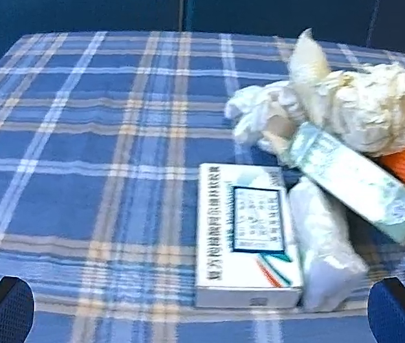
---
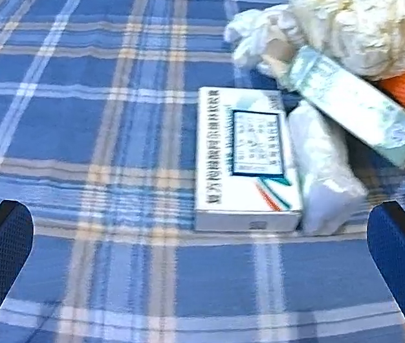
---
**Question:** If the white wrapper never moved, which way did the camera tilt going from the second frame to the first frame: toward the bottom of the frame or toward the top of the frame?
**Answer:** toward the top of the frame

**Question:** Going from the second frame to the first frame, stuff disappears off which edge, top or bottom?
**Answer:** bottom

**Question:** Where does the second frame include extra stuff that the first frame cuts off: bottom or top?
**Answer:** bottom

